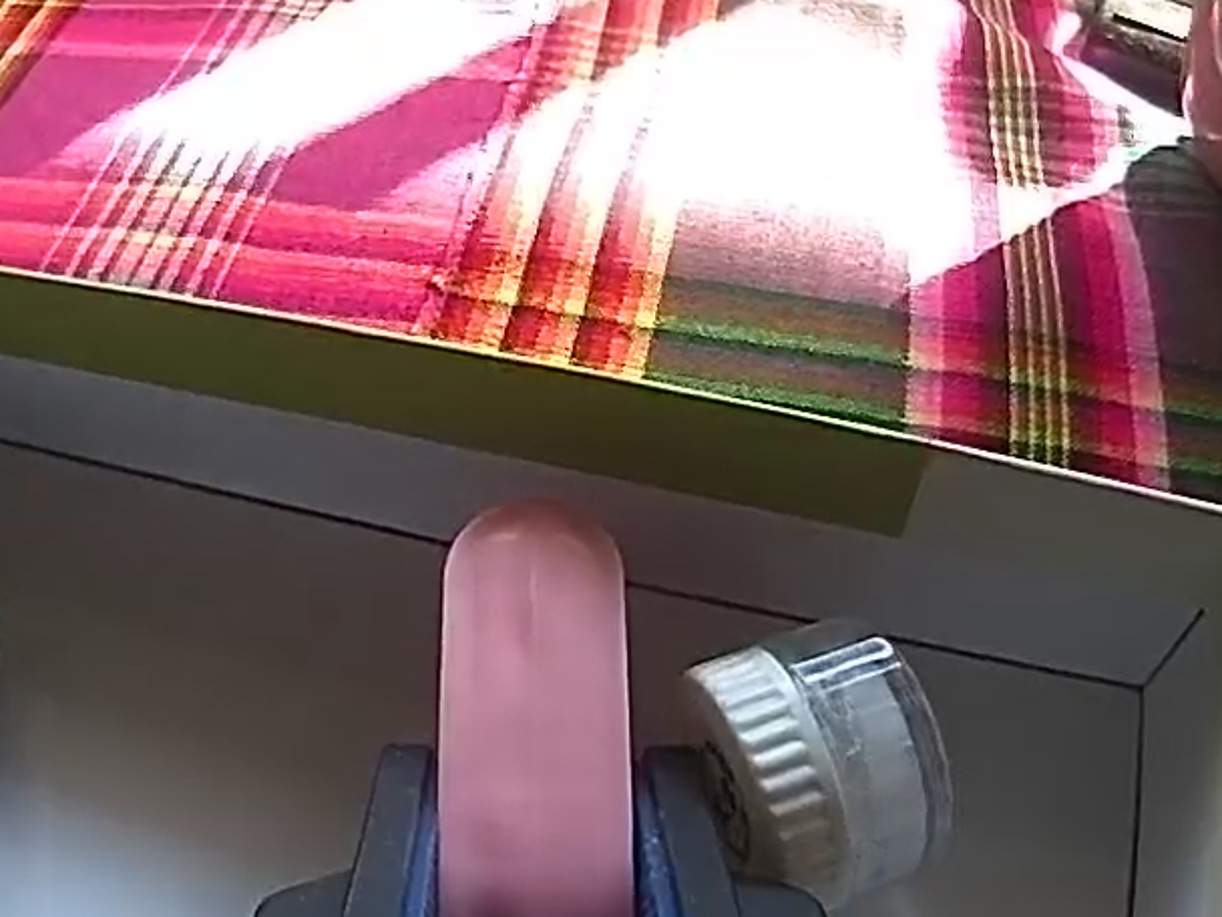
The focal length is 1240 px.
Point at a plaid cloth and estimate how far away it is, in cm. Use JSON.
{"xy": [650, 29], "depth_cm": 21.8}
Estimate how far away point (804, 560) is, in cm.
13.1
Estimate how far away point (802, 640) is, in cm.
11.3
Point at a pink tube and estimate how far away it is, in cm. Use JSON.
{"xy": [537, 700], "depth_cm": 11.2}
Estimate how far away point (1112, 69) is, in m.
0.207
